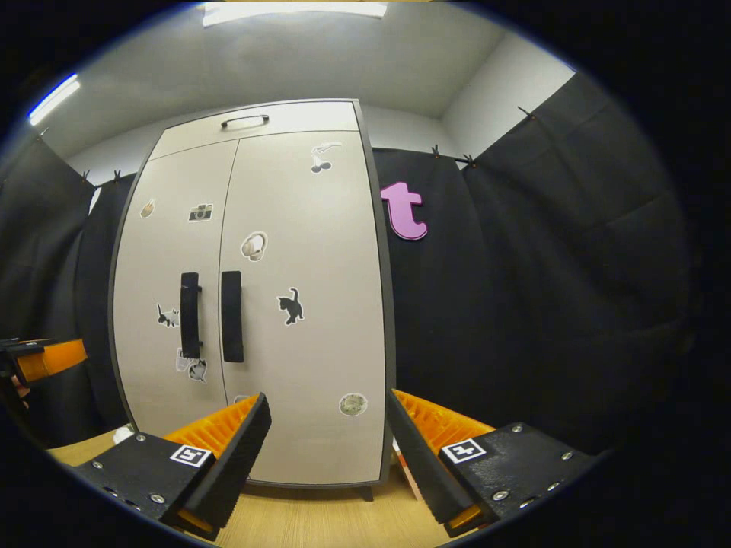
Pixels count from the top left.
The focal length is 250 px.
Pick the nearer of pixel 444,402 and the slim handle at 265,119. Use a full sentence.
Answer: Depth-wise, of pixel 444,402 and the slim handle at 265,119, the nearer is the slim handle at 265,119.
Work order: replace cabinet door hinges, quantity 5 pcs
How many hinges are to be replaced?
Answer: 5 pcs
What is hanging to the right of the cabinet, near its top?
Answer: A pink letter "t".
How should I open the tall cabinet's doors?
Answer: Pull the black vertical handles.
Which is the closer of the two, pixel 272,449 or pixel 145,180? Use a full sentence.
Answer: Between pixel 272,449 and pixel 145,180, the one closer to the camera is pixel 272,449.
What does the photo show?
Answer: A wide-angle view of a tall cream cabinet with stickers, surrounded by black curtains, with black and orange gripper jaws in the foreground.
